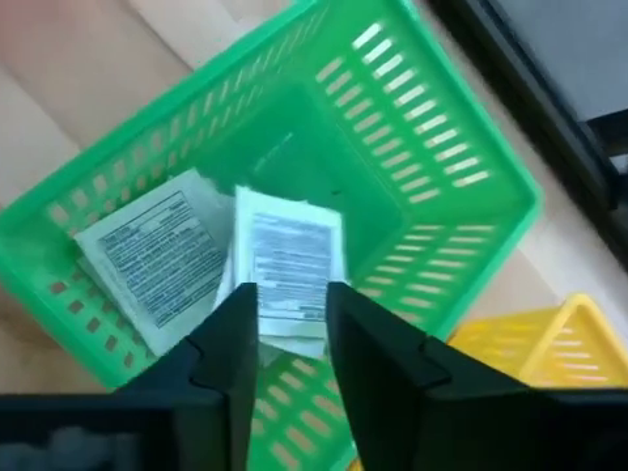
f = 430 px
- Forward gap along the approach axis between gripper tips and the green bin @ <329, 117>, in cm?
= 10.3
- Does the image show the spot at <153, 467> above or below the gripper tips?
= below
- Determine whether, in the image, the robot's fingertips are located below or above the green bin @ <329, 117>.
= below
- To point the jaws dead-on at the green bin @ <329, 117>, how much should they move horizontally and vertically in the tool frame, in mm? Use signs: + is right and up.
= +20, +38
